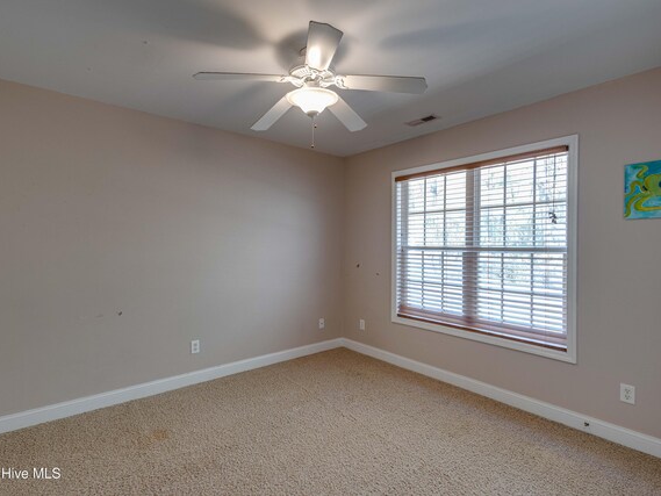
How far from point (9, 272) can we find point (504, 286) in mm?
3781

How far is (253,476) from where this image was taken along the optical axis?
2001mm

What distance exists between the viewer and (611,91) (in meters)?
2.40

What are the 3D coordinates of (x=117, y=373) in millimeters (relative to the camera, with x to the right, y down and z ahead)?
(-1759, 1039, 2886)

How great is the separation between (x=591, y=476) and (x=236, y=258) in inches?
124

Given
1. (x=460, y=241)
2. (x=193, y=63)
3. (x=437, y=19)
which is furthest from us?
(x=460, y=241)

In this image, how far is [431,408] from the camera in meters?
2.83

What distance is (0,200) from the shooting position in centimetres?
241

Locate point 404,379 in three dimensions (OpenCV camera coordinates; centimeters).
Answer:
(72, 128, 342)

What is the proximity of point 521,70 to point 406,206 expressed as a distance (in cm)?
174

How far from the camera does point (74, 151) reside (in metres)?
2.68

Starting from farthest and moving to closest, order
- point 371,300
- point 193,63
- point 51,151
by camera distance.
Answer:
1. point 371,300
2. point 51,151
3. point 193,63

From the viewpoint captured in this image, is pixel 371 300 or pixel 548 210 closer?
pixel 548 210

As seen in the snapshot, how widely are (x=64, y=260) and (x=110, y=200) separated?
0.57 metres

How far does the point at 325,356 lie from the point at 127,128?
3040 millimetres

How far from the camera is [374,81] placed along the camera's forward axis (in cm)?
183

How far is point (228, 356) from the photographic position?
3515 mm

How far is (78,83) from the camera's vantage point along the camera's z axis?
2447 millimetres

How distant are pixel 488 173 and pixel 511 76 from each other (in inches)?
36.9

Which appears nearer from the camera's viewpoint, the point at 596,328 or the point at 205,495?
the point at 205,495

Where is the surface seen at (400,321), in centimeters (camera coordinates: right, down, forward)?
(75, 79, 380)

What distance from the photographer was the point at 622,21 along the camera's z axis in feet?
5.78
